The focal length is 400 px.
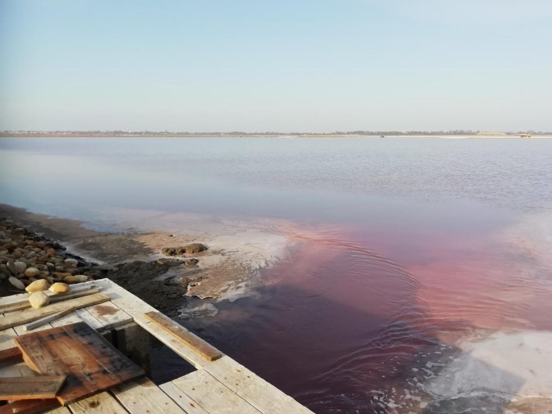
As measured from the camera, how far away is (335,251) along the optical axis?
1205 cm

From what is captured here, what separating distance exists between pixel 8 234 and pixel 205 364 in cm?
1040

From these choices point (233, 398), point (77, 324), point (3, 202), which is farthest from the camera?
point (3, 202)

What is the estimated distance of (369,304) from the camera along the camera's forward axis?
335 inches

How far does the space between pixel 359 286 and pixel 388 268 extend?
1.58 metres

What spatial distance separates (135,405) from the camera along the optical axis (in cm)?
341

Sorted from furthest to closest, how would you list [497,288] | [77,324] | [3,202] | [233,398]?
1. [3,202]
2. [497,288]
3. [77,324]
4. [233,398]

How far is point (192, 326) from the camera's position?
743 centimetres

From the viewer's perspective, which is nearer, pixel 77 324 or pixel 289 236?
pixel 77 324

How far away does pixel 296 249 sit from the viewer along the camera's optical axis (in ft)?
40.2

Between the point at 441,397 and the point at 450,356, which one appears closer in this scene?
the point at 441,397

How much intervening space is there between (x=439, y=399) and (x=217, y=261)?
6745 mm

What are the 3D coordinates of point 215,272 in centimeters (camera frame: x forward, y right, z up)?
(1009, -154, -165)

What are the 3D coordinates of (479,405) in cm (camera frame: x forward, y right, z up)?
(534, 273, -266)

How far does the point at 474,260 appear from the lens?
11500mm

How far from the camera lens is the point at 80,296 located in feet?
19.1

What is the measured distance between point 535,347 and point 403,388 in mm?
2750

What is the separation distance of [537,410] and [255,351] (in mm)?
4044

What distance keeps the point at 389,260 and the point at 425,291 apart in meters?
2.27

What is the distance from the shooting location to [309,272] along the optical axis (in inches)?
404

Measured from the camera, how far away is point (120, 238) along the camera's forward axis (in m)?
13.2

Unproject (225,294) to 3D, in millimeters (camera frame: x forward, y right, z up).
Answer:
(8820, -1113, -1937)
